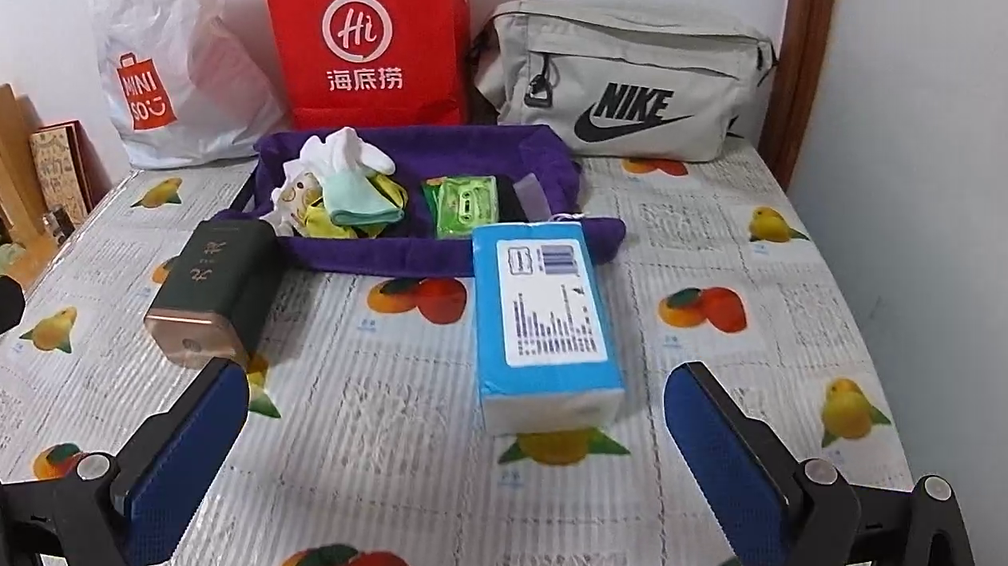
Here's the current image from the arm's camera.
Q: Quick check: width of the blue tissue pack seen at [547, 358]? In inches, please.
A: about 3.4 inches
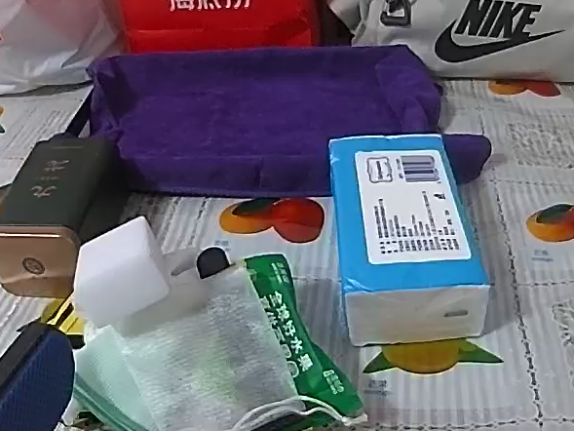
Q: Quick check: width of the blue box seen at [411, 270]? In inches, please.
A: about 3.4 inches
